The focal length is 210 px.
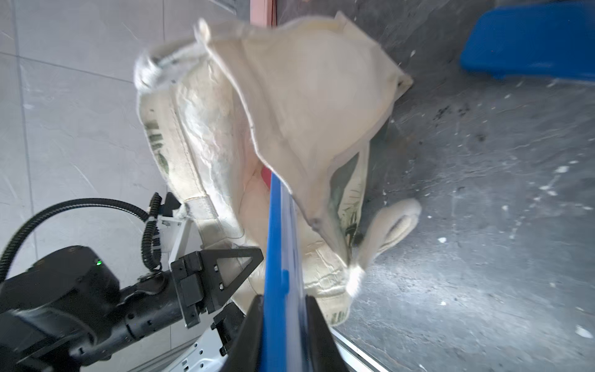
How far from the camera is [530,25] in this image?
0.609ft

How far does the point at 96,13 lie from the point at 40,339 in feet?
2.010

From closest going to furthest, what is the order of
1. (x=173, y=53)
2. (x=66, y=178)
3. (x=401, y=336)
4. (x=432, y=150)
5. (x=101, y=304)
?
1. (x=173, y=53)
2. (x=101, y=304)
3. (x=432, y=150)
4. (x=401, y=336)
5. (x=66, y=178)

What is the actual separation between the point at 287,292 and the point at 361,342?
34.8cm

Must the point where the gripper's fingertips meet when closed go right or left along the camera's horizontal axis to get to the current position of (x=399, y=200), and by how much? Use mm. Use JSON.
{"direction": "right", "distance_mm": 154}

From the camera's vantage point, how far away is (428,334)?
267 millimetres

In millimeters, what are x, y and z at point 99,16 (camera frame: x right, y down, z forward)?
(-431, -363, 476)

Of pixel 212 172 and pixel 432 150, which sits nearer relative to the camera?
pixel 212 172

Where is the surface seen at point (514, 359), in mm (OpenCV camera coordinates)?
(230, 163, 211)

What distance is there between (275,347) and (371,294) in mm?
310

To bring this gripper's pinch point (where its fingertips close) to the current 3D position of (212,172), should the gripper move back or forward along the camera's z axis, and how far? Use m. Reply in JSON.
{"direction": "forward", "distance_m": 0.120}

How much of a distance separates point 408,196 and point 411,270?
0.093m

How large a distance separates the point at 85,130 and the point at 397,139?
25.26 inches

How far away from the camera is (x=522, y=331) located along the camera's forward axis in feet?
0.676

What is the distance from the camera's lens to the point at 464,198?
23.5 centimetres

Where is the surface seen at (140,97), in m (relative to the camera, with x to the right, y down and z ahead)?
(-0.112, -0.063, 0.159)

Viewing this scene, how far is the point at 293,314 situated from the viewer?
0.075m

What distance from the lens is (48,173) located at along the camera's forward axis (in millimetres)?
440

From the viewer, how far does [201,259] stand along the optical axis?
9.68 inches

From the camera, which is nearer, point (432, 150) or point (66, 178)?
point (432, 150)

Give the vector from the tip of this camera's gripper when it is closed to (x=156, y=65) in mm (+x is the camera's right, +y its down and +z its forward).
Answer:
(-87, -125, 42)

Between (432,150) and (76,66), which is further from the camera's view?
(76,66)

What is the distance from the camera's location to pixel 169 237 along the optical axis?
25.3 centimetres

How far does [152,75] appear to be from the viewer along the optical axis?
5.68 inches

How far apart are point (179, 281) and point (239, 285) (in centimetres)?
7.1

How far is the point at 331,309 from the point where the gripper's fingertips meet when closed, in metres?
0.164

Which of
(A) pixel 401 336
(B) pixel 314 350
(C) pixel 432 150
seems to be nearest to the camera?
(B) pixel 314 350
